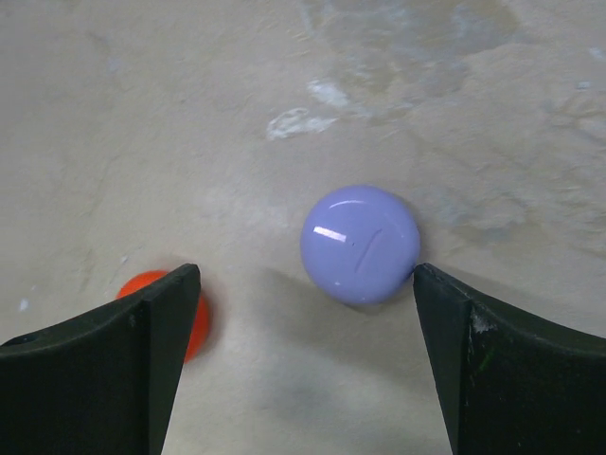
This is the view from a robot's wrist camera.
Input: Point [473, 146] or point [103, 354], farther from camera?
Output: Point [473, 146].
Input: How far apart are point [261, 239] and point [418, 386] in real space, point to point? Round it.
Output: 10 cm.
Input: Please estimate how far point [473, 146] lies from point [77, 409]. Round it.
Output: 16 cm.
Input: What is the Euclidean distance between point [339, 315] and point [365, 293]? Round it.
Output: 3 cm.
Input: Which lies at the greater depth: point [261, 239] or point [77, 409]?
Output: Point [261, 239].
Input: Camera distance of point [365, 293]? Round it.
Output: 15 cm.
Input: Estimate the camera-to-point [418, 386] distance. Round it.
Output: 16 cm.
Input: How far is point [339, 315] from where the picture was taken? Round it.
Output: 17 cm.
